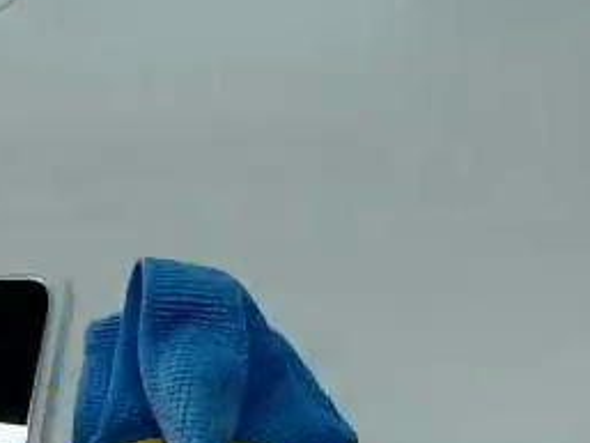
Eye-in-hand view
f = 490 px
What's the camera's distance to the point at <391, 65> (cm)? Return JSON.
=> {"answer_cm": 27.2}
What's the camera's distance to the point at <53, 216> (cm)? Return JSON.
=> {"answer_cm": 21.0}
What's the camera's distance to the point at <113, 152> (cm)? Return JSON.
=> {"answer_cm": 23.4}
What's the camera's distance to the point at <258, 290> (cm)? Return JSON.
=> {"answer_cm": 18.5}
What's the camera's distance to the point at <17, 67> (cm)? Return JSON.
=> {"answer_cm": 29.6}
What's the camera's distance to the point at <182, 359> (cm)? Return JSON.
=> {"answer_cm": 10.4}
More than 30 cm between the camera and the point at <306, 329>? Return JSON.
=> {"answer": false}
